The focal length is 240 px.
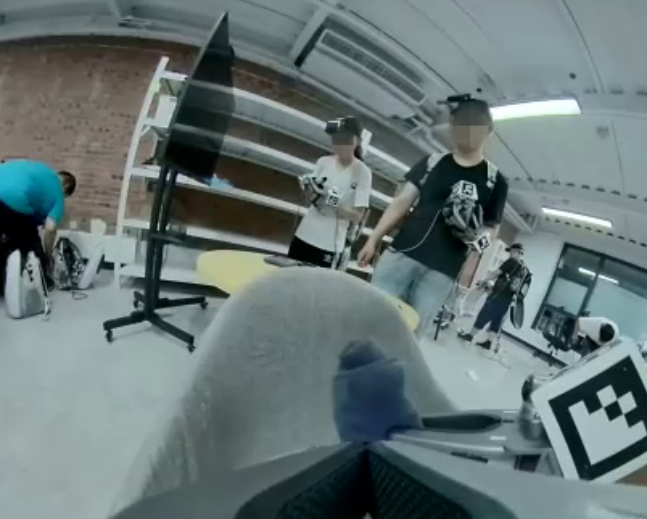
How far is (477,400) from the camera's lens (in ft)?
4.533

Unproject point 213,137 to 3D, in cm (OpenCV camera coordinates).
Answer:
(-74.2, -83.9, 161.5)

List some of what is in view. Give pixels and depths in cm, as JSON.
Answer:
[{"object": "cloth", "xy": [370, 389], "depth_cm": 16.8}]

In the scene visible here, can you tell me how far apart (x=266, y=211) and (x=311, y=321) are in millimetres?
2525

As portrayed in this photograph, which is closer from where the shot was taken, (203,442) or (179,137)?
(203,442)

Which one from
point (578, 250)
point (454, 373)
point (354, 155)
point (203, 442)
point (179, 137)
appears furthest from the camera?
point (578, 250)

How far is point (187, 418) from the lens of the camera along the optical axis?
0.186 metres

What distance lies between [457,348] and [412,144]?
107.83 inches

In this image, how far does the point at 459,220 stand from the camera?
3.063 feet

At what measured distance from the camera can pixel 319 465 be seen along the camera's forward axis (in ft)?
0.215

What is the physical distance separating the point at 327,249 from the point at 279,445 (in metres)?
1.275

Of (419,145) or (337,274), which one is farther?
(419,145)

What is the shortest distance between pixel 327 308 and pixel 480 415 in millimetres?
215

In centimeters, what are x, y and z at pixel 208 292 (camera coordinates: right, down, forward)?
(-107.0, 26.8, 219.6)

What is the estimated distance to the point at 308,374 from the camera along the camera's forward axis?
28.8cm

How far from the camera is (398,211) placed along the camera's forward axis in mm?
1186

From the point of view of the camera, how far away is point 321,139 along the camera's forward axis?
2575 millimetres

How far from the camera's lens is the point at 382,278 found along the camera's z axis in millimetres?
1122
